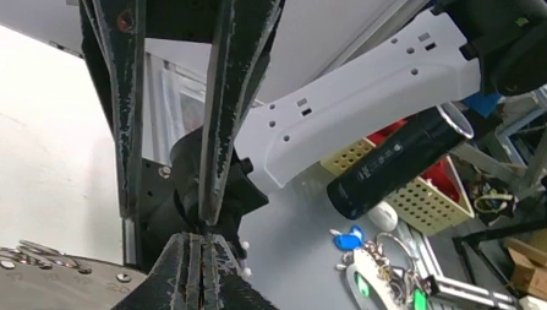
In camera coordinates, the point at (219, 54) has a depth of 15 cm.
Judging by eye, the point at (296, 48) is 80 cm from the camera.
The point at (452, 146) lies at roughly 72 cm from the camera.
Between the point at (463, 65) and the point at (483, 221), the greater distance from the camera belongs to the point at (483, 221).
The estimated depth of the point at (262, 150) from the camera is 46 cm.
Seen from the camera, the point at (530, 17) lies at a depth of 40 cm.
From the point at (452, 146) to the point at (296, 48) it is 26 cm.
A straight line from the point at (463, 65) to the point at (483, 221) would be 325 cm long.
